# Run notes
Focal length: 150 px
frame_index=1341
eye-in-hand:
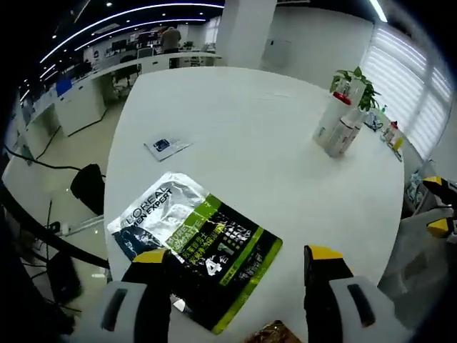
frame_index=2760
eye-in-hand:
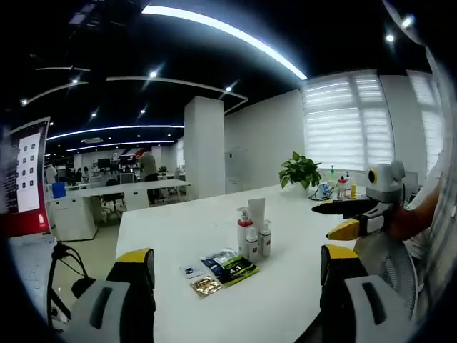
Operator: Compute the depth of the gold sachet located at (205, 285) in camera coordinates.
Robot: 30.6 cm
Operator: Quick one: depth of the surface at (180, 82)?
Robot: 223.7 cm
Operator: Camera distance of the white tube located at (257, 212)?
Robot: 44.9 cm
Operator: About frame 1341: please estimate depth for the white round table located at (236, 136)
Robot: 25.6 cm
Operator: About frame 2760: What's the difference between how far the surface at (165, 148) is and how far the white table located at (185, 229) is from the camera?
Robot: 521.0 cm
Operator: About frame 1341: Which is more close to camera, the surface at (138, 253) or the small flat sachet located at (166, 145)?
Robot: the surface at (138, 253)
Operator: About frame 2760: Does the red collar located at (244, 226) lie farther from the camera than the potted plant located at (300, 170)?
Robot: nope
